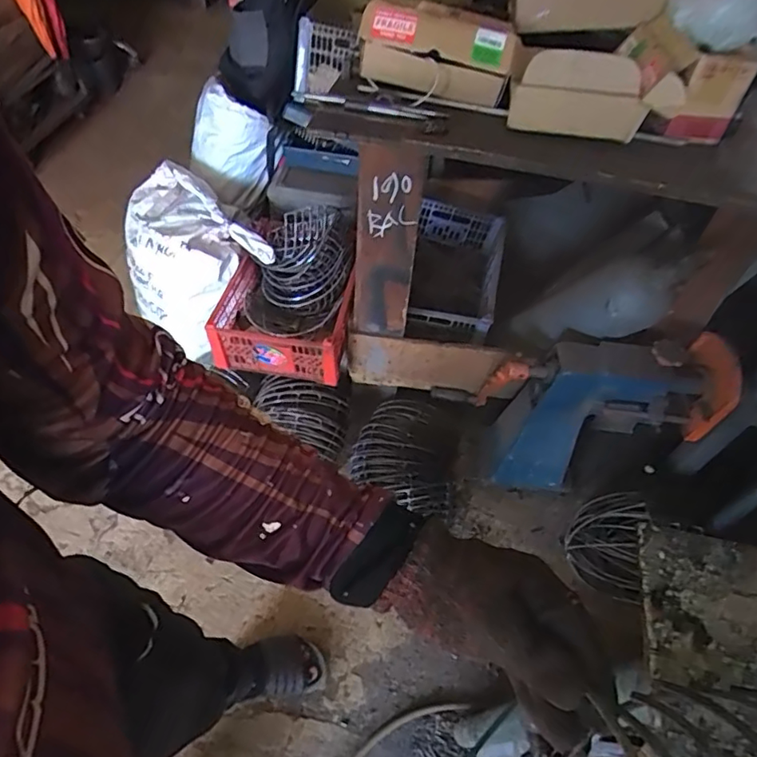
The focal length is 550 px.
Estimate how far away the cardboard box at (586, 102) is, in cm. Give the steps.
Endpoints: (510, 91), (648, 107)
Physical size ~ 23.6 cm
Size in the image = sqrt((648 - 510)**2 + (107 - 91)**2) = 139 px
Depth = focal length * physical size / size in the image = 550 * 23.6 / 139 = 93.4 cm
